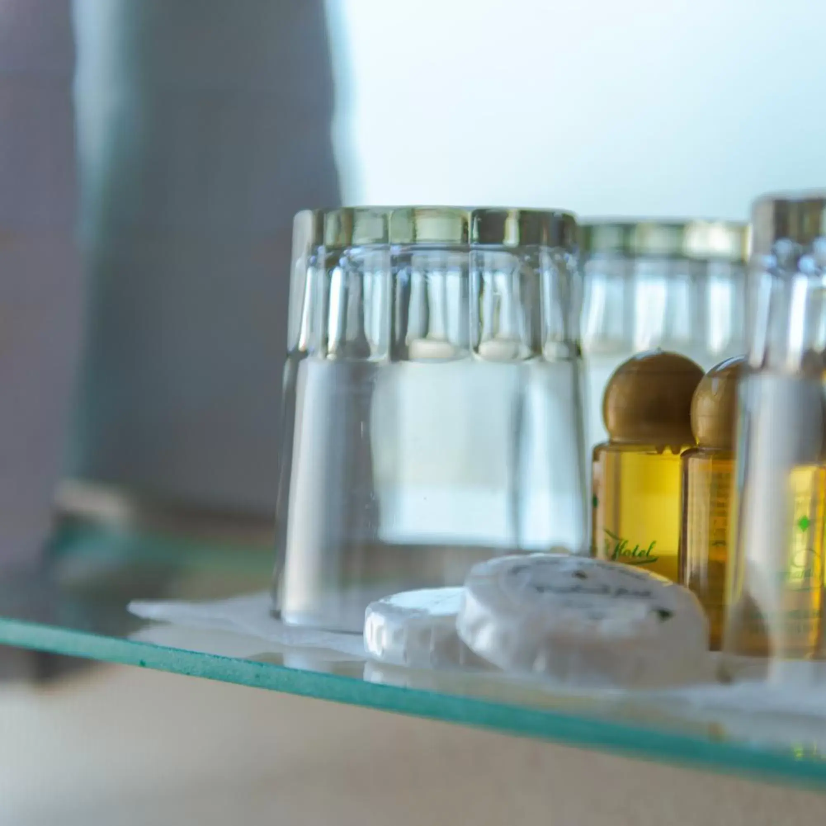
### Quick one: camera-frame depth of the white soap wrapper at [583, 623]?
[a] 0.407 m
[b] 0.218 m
a

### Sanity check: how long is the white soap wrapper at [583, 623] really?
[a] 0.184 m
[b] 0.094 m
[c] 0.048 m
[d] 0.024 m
c

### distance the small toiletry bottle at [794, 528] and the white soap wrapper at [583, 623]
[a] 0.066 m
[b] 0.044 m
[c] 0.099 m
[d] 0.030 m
b

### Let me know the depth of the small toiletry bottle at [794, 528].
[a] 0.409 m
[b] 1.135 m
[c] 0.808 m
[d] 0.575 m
a

